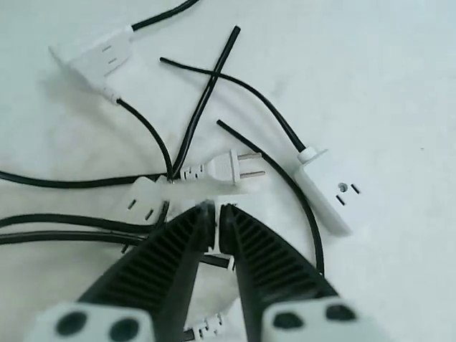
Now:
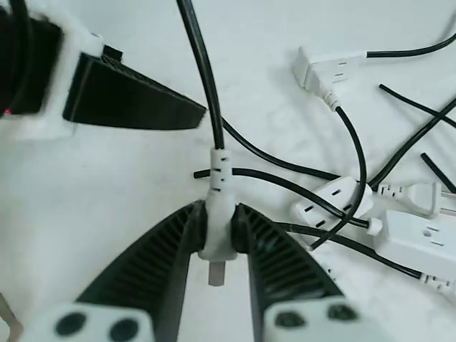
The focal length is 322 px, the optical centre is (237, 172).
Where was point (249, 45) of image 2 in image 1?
[8, 57]
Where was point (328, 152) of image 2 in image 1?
[125, 153]
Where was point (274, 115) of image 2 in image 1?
[55, 131]
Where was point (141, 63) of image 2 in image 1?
out of view
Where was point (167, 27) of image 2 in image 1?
out of view
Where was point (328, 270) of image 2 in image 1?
hidden
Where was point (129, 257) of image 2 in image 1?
on the gripper
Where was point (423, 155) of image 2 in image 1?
[218, 121]
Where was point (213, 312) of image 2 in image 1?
out of view
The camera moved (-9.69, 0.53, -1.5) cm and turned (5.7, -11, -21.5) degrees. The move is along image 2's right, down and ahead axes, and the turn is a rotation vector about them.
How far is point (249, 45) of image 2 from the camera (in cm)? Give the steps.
Same point in image 1: (8, 57)
Lens distortion: small
Corrected for the turn = (8, 57) rotated by (-5.7, 11, 21.5) degrees = (139, 45)
Disparity in x = 139 - 249 = -110 px
Pixels from centre = 139 - 237 = -98 px
Depth = (focal length * move right - pixels from centre * move ahead) / disparity = (322 * (-9.69) - (-98) * (-1.5)) / (-110) = (-3120.18 - 147) / (-110) = -3267.18 / (-110) = 29.7 cm
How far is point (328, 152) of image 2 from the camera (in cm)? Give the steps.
Same point in image 1: (125, 153)
Lens distortion: small
Corrected for the turn = (125, 153) rotated by (-5.7, 11, 21.5) degrees = (198, 158)
Disparity in x = 198 - 328 = -130 px
Pixels from centre = 198 - 237 = -39 px
Depth = (focal length * move right - pixels from centre * move ahead) / disparity = (322 * (-9.69) - (-39) * (-1.5)) / (-130) = (-3120.18 - 58.5) / (-130) = -3178.68 / (-130) = 24.5 cm
